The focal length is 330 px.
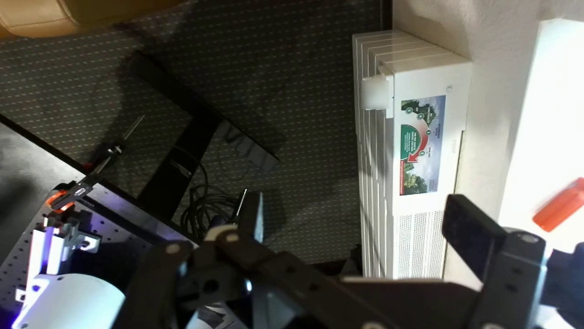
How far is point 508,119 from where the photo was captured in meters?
0.478

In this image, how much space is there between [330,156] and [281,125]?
241 mm

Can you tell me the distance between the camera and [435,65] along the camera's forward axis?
581 mm

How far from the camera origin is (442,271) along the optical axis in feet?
2.589

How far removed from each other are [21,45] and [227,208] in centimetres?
93.4

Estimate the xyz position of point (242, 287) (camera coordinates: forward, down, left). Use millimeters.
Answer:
(115, 42, 17)

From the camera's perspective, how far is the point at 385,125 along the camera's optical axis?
0.681m

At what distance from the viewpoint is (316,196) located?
147.6 cm

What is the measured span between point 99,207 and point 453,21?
70.0cm

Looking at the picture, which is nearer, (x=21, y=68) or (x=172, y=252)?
(x=172, y=252)

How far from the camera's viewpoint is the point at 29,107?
1251 millimetres

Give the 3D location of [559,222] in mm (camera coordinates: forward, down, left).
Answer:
(481, 81, -383)

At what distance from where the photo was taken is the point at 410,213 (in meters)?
0.713

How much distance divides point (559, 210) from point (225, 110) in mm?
1044

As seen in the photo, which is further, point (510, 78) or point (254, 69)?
point (254, 69)

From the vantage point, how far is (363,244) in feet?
4.117

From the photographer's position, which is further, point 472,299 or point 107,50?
point 107,50

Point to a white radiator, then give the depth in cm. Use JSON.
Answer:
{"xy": [421, 228], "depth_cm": 73.0}
